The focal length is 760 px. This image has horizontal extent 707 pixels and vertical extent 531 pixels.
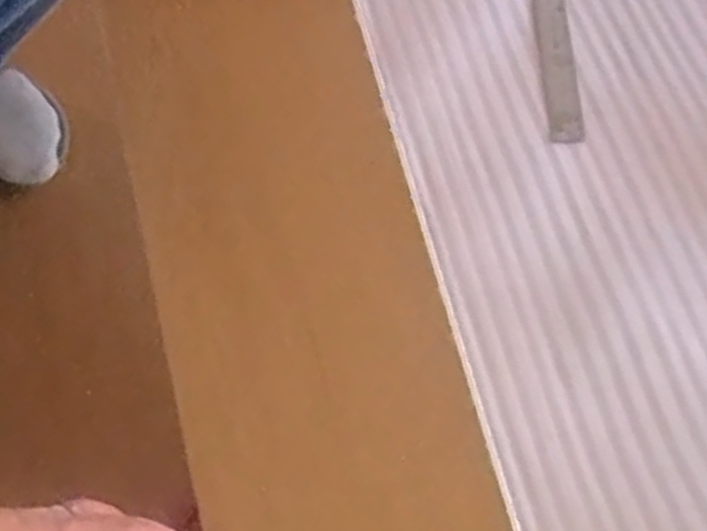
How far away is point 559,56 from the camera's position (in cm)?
66.6

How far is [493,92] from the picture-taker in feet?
2.146

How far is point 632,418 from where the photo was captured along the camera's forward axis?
0.530 m

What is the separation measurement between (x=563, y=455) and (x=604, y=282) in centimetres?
13.7

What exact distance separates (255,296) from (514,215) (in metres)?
0.221

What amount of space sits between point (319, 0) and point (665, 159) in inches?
12.16

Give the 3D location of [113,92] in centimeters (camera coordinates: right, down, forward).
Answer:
(-17.3, -12.7, 56.2)

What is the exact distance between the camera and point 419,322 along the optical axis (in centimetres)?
50.2

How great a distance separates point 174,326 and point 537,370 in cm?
26.1

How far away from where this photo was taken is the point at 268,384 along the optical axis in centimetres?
50.6

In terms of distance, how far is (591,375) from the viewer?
0.550 m

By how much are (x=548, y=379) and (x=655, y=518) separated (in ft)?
0.377

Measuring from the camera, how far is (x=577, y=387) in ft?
1.795

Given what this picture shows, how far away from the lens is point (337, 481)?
48.4 cm

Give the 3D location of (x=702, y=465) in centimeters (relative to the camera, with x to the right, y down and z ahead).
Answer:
(23.9, 13.6, 50.7)

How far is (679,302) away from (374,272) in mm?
242

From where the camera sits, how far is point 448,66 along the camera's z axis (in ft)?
2.194

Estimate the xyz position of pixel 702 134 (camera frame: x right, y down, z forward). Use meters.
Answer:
(0.296, -0.110, 0.616)
